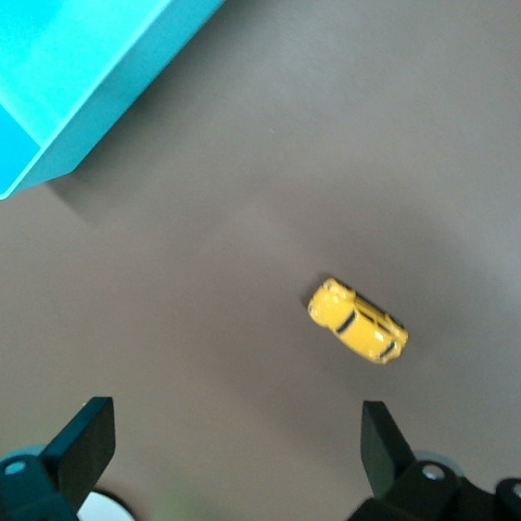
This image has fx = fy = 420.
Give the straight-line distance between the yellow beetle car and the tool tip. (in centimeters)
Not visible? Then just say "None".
27.3 cm.

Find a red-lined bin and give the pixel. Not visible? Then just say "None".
None

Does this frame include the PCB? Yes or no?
No.

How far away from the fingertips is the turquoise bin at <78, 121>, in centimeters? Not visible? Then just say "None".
29.0 cm.

